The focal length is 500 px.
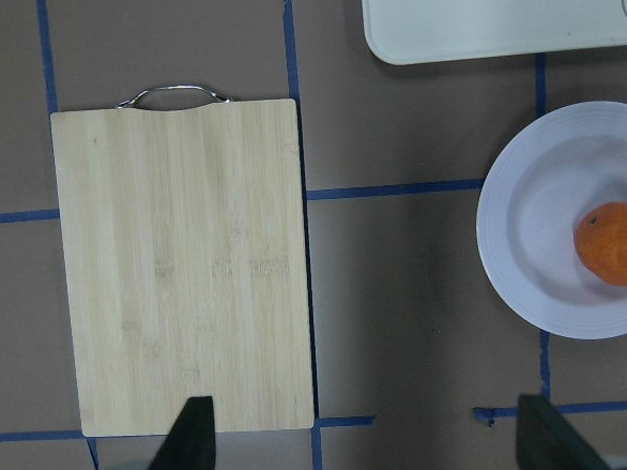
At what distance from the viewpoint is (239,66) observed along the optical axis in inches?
19.10

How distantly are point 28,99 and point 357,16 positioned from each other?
0.335m

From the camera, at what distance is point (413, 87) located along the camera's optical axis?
0.481m

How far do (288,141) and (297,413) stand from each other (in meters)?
0.275

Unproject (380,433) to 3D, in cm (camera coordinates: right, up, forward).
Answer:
(7.0, -20.7, 52.0)

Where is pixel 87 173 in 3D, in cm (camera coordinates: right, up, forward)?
(-22.3, 6.0, 49.2)

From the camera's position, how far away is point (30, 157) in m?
0.501

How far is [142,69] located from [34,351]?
0.312 metres

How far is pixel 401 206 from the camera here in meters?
0.494

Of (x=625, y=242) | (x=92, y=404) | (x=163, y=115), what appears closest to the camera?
(x=625, y=242)

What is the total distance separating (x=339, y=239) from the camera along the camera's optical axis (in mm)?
500

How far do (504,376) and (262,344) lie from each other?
25.1 cm

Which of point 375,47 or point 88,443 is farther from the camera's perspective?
point 88,443

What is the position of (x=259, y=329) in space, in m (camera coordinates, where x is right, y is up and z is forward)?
(-0.054, -0.095, 0.501)

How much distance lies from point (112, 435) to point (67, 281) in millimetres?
167

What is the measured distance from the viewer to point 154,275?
49.9 centimetres

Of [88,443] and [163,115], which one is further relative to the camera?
[88,443]

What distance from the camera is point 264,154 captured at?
1.586ft

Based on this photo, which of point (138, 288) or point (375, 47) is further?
point (138, 288)

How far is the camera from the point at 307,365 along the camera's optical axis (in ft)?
1.652

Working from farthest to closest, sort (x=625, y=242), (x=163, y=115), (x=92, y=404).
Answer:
1. (x=92, y=404)
2. (x=163, y=115)
3. (x=625, y=242)

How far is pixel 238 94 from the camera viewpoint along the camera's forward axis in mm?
488

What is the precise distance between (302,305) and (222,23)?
0.288 meters
